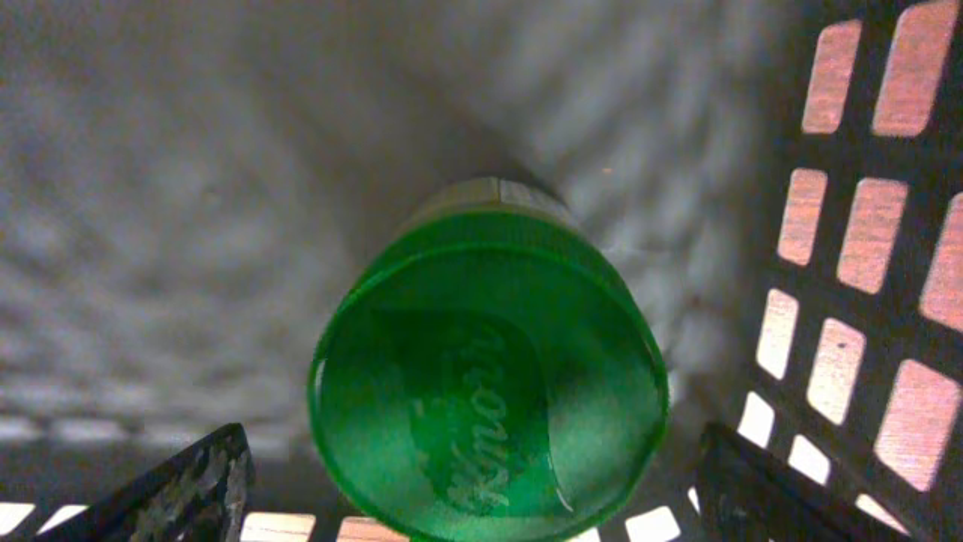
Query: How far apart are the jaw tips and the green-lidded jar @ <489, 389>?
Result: Approximately 1.5 cm.
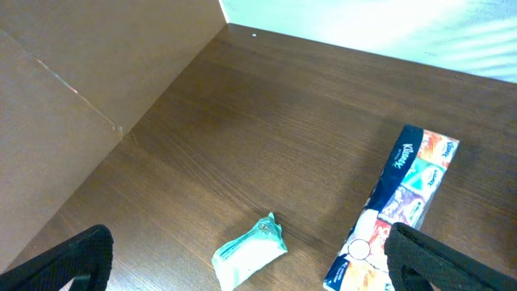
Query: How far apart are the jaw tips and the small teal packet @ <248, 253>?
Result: Approximately 29.6 cm.
